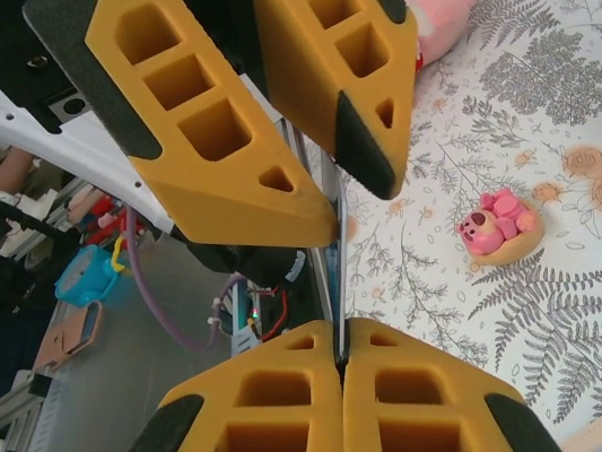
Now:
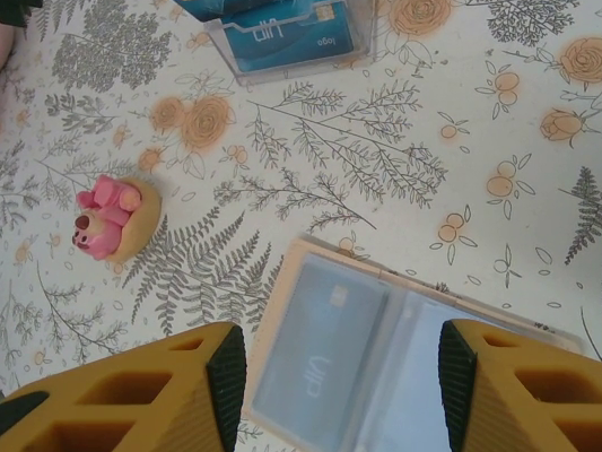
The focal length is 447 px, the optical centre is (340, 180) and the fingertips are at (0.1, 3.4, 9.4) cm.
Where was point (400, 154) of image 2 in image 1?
out of view
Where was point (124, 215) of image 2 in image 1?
[514, 231]
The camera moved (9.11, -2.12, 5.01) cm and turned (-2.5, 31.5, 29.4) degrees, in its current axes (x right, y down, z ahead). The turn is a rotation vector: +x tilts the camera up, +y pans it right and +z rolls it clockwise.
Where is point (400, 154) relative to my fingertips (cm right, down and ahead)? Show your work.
In image 1: out of view, so can't triangulate
Estimated depth: about 26.3 cm
Right of the camera = (x - centre x) * depth / focal length = (400 - 340) * 26.3 / 447 = 3.5 cm
Down from the camera = (y - centre y) * depth / focal length = (154 - 180) * 26.3 / 447 = -1.5 cm
Offset = (right, down, depth) - fingertips = (3.5, -1.5, 26.3) - (0.1, 3.4, 9.4) = (3.4, -4.9, 16.9) cm
Would the fingertips close on that exact spot? no
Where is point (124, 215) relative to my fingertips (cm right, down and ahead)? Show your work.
In image 1: (514, 231)
Lens distortion: small
Without the rotation = (514, 231) rotated by (2.5, -31.5, -29.4) degrees = (267, 184)
Shift in x = 267 - 124 = 143 px
Pixels from centre = 267 - 340 = -73 px
Depth = (focal length * move right - pixels from centre * move ahead) / shift = (447 * 9.11 - (-73) * 5.01) / 143 = (4072.17 - (-365.73)) / 143 = 4437.9 / 143 = 31.0 cm
Right of the camera = (x - centre x) * depth / focal length = (124 - 340) * 31.0 / 447 = -15.0 cm
Down from the camera = (y - centre y) * depth / focal length = (215 - 180) * 31.0 / 447 = 2.4 cm
Offset = (right, down, depth) - fingertips = (-15.0, 2.4, 31.0) - (0.1, 3.4, 9.4) = (-15.1, -1.0, 21.6) cm
Would the fingertips close on that exact spot? no
